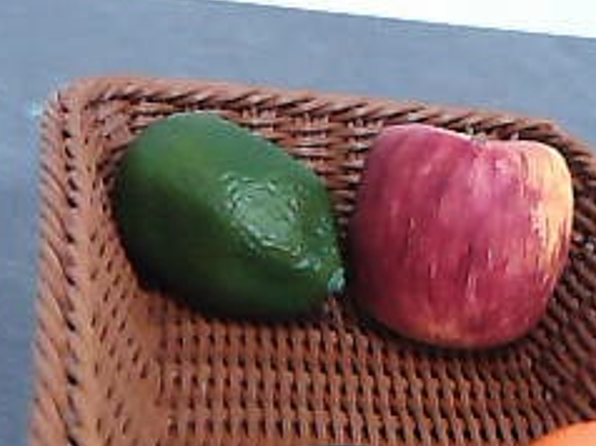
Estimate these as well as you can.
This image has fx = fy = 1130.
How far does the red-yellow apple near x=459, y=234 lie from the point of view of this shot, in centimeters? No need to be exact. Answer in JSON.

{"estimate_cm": 34}

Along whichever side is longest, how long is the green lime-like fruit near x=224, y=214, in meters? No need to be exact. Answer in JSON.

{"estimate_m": 0.08}

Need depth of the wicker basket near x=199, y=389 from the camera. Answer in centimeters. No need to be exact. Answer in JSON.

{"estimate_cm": 34}

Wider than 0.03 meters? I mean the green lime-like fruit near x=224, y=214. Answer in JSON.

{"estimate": true}

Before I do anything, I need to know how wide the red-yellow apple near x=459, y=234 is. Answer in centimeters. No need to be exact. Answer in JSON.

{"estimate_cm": 7}

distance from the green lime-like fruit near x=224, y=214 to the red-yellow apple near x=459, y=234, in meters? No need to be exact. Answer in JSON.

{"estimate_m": 0.07}

